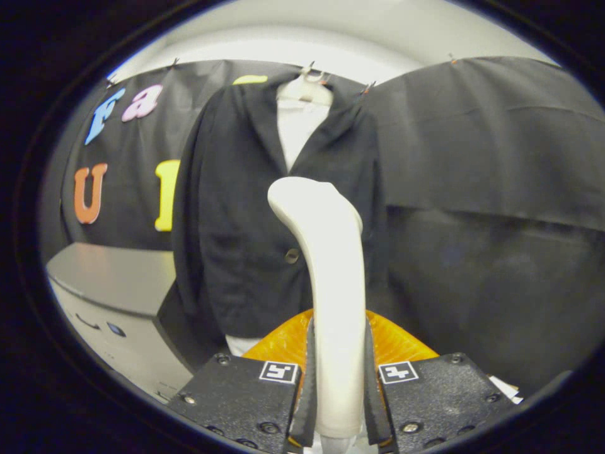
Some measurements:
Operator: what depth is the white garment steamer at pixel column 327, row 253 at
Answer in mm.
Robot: 117 mm, roughly.
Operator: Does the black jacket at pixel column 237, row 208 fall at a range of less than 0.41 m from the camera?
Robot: Yes
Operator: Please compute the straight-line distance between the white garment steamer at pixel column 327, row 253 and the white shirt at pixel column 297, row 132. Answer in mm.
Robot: Estimated: 324 mm.
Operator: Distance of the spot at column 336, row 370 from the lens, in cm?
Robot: Its depth is about 8 cm.
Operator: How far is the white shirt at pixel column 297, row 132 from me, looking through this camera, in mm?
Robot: I'd estimate 350 mm.
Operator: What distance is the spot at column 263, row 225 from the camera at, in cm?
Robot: Close to 34 cm.
